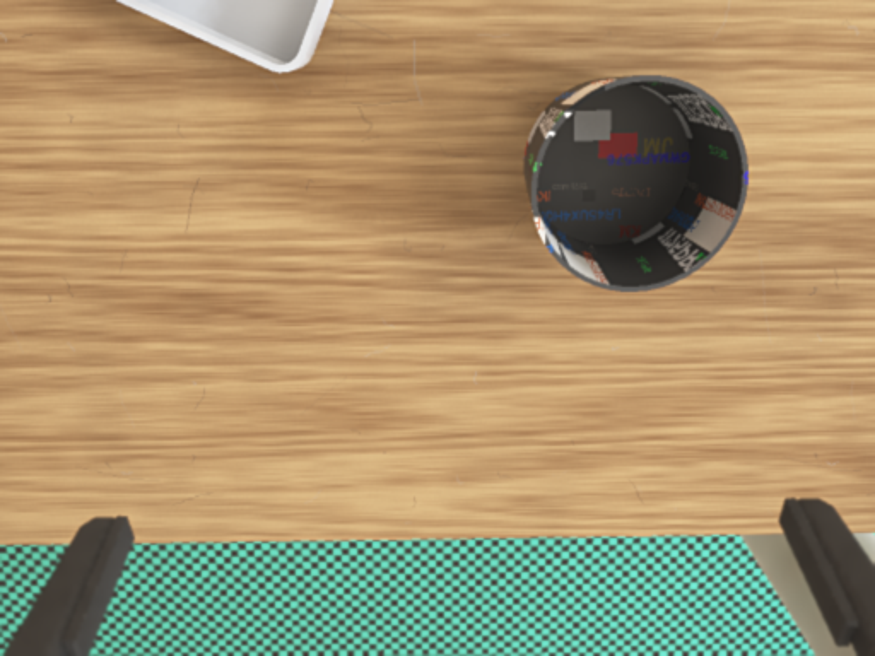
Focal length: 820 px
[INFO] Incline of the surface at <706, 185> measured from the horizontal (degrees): 86
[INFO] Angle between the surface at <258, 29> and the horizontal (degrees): 0
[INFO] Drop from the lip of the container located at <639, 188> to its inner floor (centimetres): 3.6
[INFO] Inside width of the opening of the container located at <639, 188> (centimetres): 5.3
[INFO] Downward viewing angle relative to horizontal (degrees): 70
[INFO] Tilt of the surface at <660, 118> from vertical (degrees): 90
